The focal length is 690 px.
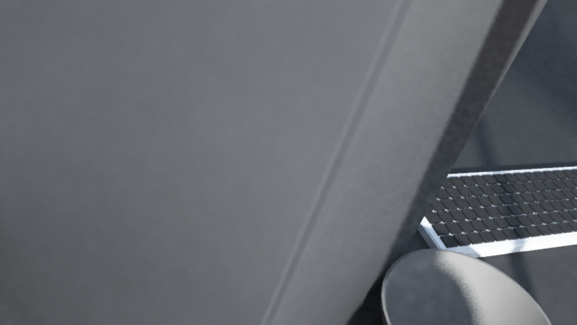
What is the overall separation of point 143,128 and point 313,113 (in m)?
0.119

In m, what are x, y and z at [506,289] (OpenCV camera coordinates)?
(0.224, 0.130, 0.704)

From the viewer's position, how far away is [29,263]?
531 mm

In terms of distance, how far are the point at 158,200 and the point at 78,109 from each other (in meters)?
0.076

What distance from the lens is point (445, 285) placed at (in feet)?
2.346

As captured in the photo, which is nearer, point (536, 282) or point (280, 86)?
point (280, 86)

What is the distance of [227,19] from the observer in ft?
1.057

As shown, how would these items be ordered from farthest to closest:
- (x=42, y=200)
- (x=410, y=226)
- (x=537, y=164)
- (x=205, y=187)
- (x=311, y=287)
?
(x=537, y=164)
(x=410, y=226)
(x=42, y=200)
(x=311, y=287)
(x=205, y=187)

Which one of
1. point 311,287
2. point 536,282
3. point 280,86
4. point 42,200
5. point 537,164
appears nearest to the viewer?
point 280,86

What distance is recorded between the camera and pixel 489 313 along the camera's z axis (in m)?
0.708

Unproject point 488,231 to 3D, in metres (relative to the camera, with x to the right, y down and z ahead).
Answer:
(0.240, 0.082, 0.821)

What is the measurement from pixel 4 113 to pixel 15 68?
43 millimetres

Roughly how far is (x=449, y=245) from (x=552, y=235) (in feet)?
0.544

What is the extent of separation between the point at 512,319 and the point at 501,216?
18.9 cm

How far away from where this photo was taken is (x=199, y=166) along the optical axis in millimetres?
373

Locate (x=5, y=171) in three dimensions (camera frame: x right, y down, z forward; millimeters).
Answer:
(-206, 6, 498)

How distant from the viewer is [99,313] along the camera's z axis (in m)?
0.497

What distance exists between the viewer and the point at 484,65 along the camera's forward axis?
477mm

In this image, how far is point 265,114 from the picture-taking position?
331mm

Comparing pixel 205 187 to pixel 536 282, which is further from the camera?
pixel 536 282

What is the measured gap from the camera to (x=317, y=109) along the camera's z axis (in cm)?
31.2

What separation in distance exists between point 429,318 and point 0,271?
1.346ft
